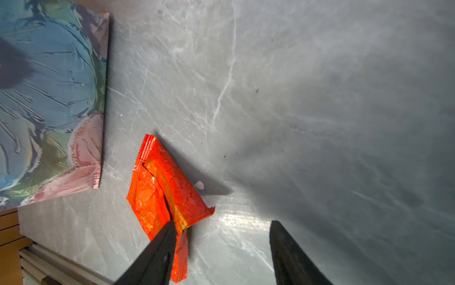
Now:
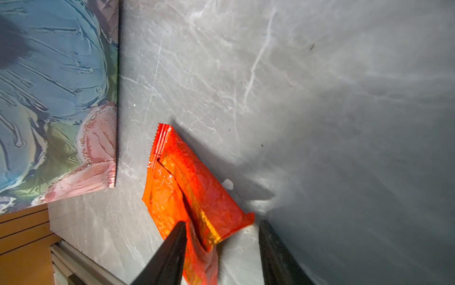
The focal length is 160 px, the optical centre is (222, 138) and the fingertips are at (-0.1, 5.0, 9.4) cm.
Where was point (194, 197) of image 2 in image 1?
[171, 195]
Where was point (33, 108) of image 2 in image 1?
[32, 120]
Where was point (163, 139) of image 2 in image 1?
[148, 147]
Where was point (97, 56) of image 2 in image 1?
[89, 72]
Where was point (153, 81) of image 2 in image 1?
[140, 96]
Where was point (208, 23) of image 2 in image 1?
[187, 58]
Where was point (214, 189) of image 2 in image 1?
[186, 188]
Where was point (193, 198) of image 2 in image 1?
[170, 195]
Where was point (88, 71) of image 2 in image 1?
[80, 86]
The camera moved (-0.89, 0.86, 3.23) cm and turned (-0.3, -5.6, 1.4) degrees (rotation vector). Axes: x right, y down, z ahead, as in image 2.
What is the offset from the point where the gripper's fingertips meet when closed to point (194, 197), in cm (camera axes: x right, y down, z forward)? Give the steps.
Same point in image 1: (171, 195)
Lens distortion: small
Corrected for the turn = (171, 195) rotated by (0.3, 5.6, -1.4) degrees = (189, 194)
Parallax in x = 189 - 194 = -5 px, too small to triangulate
Estimated depth: about 9.8 cm
Right of the camera: about -1.7 cm
Down from the camera: about 3.4 cm
Offset = (right, down, depth) - fingertips = (-1.7, 3.4, 9.8) - (-0.1, 5.0, 9.4) = (-1.6, -1.6, 0.4) cm
Between the fingers? maybe
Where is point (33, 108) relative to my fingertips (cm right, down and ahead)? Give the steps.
Same point in image 1: (32, 120)
Lens distortion: small
Corrected for the turn = (32, 120) rotated by (0.3, 5.6, -1.4) degrees = (65, 125)
Parallax in x = 65 - 33 = 32 px
Pixels from centre = 65 - 222 = -157 px
Depth = (focal length * move right - pixels from centre * move ahead) / parallax = (160 * (-0.89) - (-157) * 3.23) / 32 = (-142.4 - (-507.11)) / 32 = 364.71 / 32 = 11.4 cm
Right of the camera = (x - centre x) * depth / focal length = (33 - 222) * 11.4 / 160 = -13.5 cm
Down from the camera = (y - centre y) * depth / focal length = (108 - 138) * 11.4 / 160 = -2.1 cm
Offset = (right, down, depth) - fingertips = (-13.5, -2.1, 11.4) - (-0.1, 5.0, 9.4) = (-13.4, -7.1, 2.0) cm
Between the fingers? no
